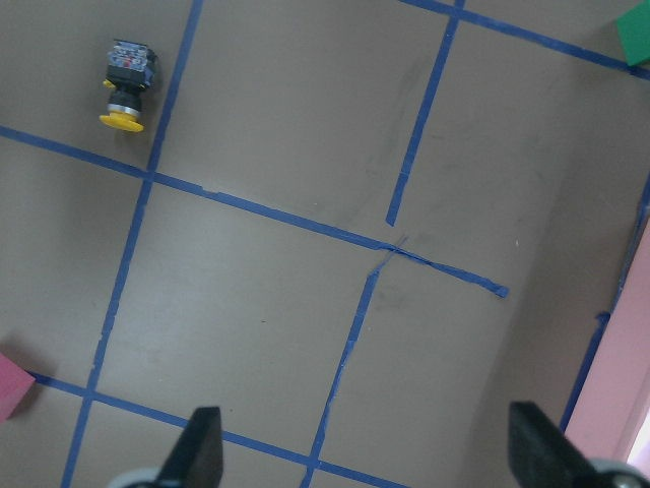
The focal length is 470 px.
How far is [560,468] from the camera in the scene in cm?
11.2

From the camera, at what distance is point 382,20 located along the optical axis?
1.488 feet

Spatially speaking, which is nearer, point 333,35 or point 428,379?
point 333,35

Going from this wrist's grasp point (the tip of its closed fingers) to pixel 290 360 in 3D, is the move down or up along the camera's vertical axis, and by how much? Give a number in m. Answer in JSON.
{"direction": "down", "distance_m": 0.060}

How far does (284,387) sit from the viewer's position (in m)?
0.488

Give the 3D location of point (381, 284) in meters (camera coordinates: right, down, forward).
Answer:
(0.056, 0.039, 0.477)

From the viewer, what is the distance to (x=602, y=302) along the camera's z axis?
1.560 feet

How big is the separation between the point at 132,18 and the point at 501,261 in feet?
1.425

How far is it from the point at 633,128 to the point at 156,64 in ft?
1.543

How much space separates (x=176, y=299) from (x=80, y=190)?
0.144 meters

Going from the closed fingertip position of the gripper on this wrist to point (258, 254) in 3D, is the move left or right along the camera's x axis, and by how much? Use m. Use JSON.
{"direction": "left", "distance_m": 0.080}

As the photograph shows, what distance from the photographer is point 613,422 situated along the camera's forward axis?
1.355ft

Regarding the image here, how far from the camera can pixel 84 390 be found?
19.30 inches

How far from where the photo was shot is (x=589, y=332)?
0.478 meters

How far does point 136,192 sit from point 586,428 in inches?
19.50

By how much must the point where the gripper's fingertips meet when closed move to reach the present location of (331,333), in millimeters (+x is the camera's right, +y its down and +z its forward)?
(-7, 32, 321)

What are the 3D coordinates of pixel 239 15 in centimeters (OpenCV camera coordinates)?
(-8.4, -22.2, 45.5)

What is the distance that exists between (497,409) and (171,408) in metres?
0.338

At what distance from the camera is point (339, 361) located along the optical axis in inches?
19.07

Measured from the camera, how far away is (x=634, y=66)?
0.454 m

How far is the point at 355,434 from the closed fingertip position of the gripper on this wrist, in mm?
359

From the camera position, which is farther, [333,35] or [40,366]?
[40,366]

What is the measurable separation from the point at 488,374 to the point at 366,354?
0.127 metres

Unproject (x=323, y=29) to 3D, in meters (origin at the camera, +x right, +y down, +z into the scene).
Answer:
(-0.003, -0.208, 0.455)
